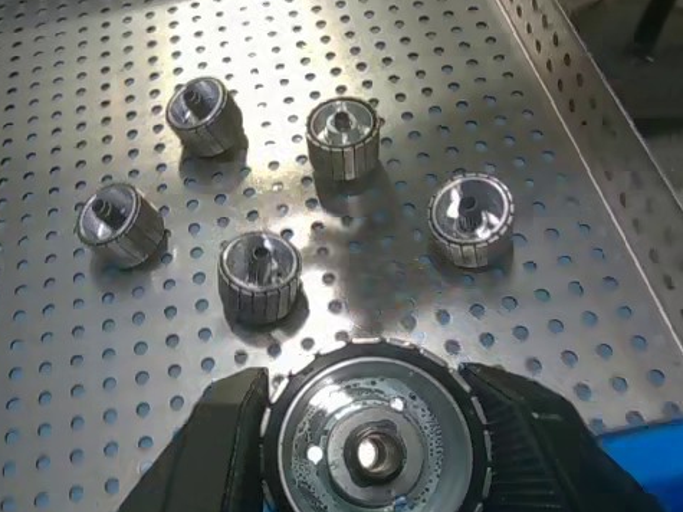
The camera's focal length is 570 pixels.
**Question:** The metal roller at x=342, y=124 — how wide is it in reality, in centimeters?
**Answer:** 3.4

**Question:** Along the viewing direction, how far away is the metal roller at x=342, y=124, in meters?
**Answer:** 0.269

